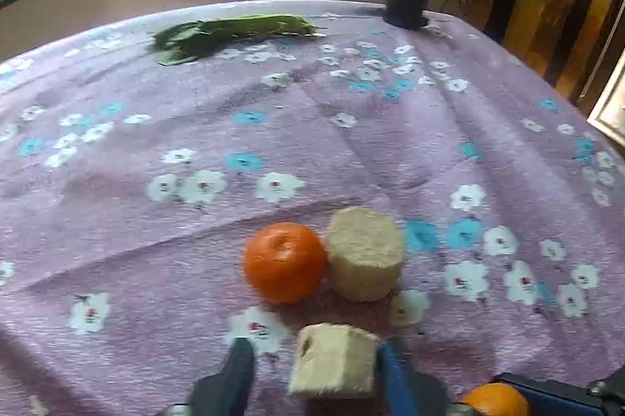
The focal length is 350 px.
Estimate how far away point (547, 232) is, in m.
0.190
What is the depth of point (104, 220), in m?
0.165
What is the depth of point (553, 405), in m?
0.100
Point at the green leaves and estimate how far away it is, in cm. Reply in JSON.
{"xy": [229, 34], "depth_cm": 30.7}
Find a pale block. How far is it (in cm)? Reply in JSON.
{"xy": [334, 365], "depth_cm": 10.4}
